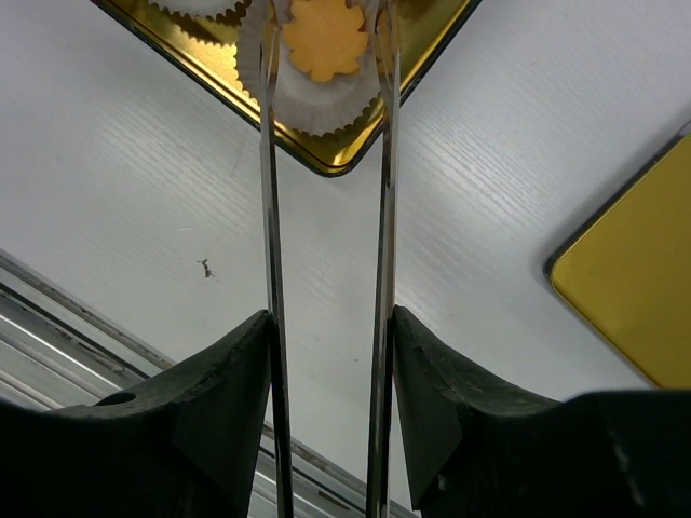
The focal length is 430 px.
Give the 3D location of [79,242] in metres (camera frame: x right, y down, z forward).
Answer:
(-0.170, -0.013, 0.267)

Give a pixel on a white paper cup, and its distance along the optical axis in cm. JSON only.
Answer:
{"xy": [314, 103], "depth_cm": 23.0}

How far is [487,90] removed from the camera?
0.238 meters

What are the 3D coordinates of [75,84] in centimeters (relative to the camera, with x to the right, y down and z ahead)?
(-15.5, -10.1, 24.1)

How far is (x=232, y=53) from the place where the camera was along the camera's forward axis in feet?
0.756

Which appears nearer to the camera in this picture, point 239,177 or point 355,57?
point 355,57

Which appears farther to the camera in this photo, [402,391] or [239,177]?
[239,177]

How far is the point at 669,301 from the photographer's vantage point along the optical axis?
0.268 metres

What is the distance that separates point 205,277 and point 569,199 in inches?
9.07

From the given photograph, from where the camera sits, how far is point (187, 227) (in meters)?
0.264

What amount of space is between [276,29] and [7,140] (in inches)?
6.93

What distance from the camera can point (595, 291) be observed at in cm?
26.6

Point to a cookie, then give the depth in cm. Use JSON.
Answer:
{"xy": [325, 37], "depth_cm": 21.4}

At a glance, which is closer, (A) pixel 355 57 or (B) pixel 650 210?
(A) pixel 355 57

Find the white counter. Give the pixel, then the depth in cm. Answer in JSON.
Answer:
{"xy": [131, 162], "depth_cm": 25.3}

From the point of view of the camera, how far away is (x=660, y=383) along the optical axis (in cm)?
28.7

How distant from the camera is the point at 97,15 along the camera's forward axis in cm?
23.0

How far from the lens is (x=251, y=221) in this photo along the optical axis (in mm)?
262

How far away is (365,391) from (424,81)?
20.2 centimetres

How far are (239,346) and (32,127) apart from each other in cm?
23.5
